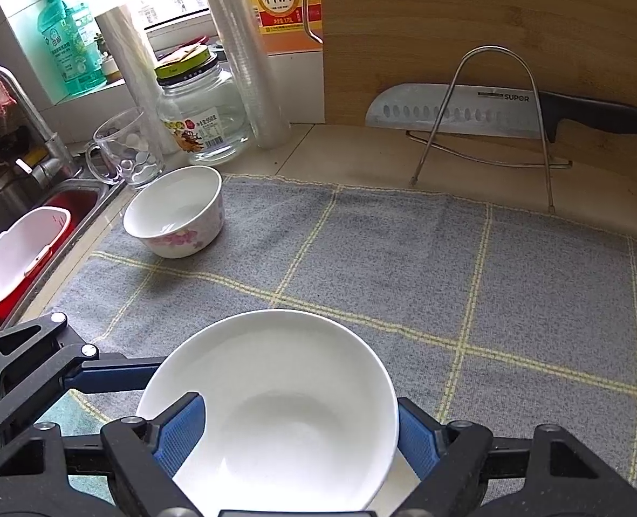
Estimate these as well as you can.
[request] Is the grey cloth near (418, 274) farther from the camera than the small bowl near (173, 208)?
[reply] no
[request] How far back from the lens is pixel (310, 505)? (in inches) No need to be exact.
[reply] Maybe 5 inches.
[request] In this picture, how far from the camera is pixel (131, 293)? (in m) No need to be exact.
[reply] Depth: 0.38 metres.
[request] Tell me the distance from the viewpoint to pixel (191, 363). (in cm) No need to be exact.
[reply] It's about 16 centimetres away.
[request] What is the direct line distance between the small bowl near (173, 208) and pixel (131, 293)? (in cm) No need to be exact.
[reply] About 11 centimetres.
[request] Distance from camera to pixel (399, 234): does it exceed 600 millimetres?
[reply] no
